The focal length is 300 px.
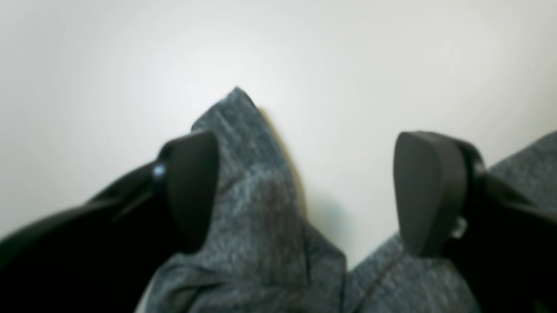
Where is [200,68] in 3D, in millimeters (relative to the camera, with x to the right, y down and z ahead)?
(-41, -47, 166)

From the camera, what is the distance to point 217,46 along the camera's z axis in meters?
0.164

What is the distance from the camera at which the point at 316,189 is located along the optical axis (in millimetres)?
150

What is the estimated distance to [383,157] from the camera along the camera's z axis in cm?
14.4

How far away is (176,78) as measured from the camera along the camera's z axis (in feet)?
0.551

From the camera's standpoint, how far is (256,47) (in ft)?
0.525

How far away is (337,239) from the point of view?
0.483 ft

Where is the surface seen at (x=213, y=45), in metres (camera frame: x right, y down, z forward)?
(-0.034, -0.059, 0.165)

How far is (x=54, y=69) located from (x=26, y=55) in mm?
19

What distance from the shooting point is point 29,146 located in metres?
0.180

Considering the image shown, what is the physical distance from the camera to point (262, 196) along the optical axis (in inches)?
6.11

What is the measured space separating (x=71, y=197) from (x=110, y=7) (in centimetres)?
10.7

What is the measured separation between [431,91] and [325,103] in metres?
0.053

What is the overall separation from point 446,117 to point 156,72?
0.154 meters
